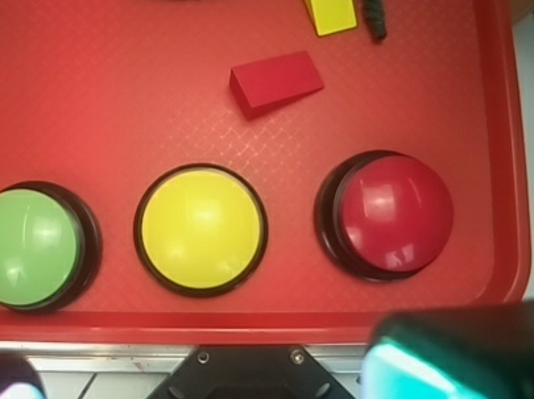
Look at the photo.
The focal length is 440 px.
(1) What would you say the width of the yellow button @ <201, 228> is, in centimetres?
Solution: Approx. 7.9 cm.
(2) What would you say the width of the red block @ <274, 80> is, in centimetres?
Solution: Approx. 3.3 cm.
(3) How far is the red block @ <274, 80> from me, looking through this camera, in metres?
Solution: Approx. 0.282 m.
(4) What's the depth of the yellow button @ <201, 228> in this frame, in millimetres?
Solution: Approx. 256 mm.
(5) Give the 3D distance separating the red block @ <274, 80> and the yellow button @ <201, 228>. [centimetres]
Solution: Approx. 11.0 cm.
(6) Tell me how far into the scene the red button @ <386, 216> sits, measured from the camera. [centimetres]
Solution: Approx. 25.6 cm.
